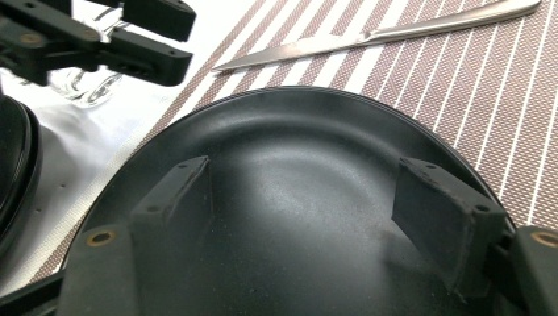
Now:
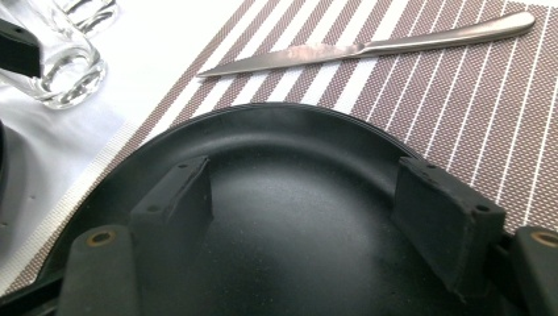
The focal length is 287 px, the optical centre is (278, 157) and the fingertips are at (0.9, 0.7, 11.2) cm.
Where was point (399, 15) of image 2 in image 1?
[404, 5]
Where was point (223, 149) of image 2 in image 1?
[236, 131]
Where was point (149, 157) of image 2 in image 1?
[169, 141]
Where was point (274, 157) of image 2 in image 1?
[287, 137]
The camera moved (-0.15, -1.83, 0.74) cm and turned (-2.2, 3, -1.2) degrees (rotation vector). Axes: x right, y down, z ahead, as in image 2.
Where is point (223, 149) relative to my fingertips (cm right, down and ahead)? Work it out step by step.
Match in image 1: (236, 131)
Lens distortion: small
Without the rotation = (236, 131) rotated by (2.2, -3, 1.2) degrees = (221, 119)
Disparity in y = 119 - 149 = -30 px
Pixels from centre = 119 - 157 = -38 px
Depth = (focal length × move down - pixels from centre × move ahead) / disparity = (287 × (-1.83) - (-38) × 0.74) / (-30) = (-525.21 - (-28.12)) / (-30) = -497.09 / (-30) = 16.6 cm
Right of the camera = (x - centre x) × depth / focal length = (223 - 278) × 16.6 / 287 = -3.2 cm
Down from the camera = (y - centre y) × depth / focal length = (149 - 157) × 16.6 / 287 = -0.5 cm
From the fingertips = (right, down, depth) - fingertips = (-3.2, -0.5, 16.6) - (0.9, 0.7, 11.2) = (-4.1, -1.2, 5.4) cm
If I closed now, would that point be between the fingertips? no
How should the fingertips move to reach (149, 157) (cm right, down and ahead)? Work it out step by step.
Match in image 1: (169, 141)
Lens distortion: small
Without the rotation = (169, 141) rotated by (2.2, -3, 1.2) degrees = (152, 127)
Disparity in y = 127 - 157 = -30 px
Pixels from centre = 127 - 157 = -30 px
Depth = (focal length × move down - pixels from centre × move ahead) / disparity = (287 × (-1.83) - (-30) × 0.74) / (-30) = (-525.21 - (-22.2)) / (-30) = -503.01 / (-30) = 16.8 cm
Right of the camera = (x - centre x) × depth / focal length = (149 - 278) × 16.8 / 287 = -7.6 cm
Down from the camera = (y - centre y) × depth / focal length = (157 - 157) × 16.8 / 287 = 0.0 cm
From the fingertips = (right, down, depth) - fingertips = (-7.6, 0.0, 16.8) - (0.9, 0.7, 11.2) = (-8.5, -0.7, 5.6) cm
If I closed now, would that point be between the fingertips? no
